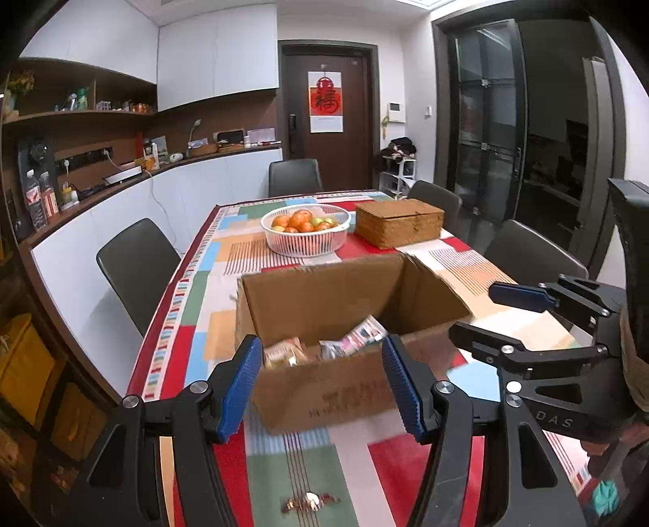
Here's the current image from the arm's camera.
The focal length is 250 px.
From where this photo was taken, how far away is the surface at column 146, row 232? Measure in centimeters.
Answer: 78.9 cm
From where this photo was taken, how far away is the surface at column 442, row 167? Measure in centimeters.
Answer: 178.4 cm
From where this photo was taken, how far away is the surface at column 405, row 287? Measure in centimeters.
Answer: 35.6 cm
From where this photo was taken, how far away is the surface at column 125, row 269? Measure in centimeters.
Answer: 64.6 cm
